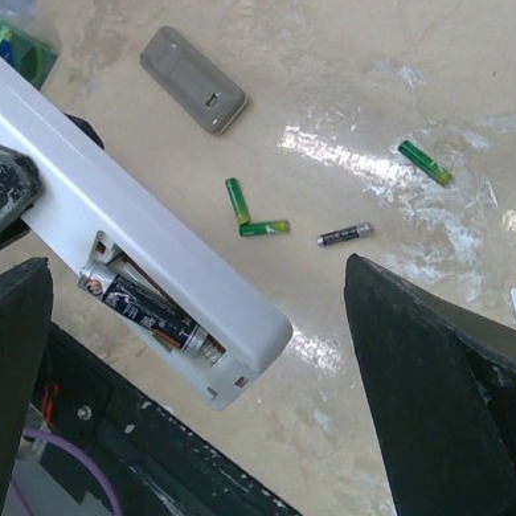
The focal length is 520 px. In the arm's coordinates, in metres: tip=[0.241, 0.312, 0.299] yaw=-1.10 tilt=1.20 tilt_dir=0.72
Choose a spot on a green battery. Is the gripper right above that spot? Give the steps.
Green battery: at (409, 151)
Going straight down, the gripper lands at: (196, 269)
Offset right in the image ≈ 0.016 m
Offset up in the image ≈ 0.117 m
Image right, in the arm's axes = (cos(yaw), sin(yaw)) = (cos(-1.10), sin(-1.10)) = (0.454, -0.891)
Image up, in the arm's axes = (-sin(yaw), cos(yaw)) = (0.891, 0.454)
Move = offset right * image right + offset up * image up = 0.016 * (0.454, -0.891) + 0.117 * (0.891, 0.454) = (0.112, 0.039) m
Goal = tip + move = (0.241, 0.312) + (0.112, 0.039) = (0.353, 0.351) m
Distance to move = sqrt(0.112^2 + 0.039^2) = 0.119 m
Lined up (within 0.02 m)? 0.119 >= 0.02, so no
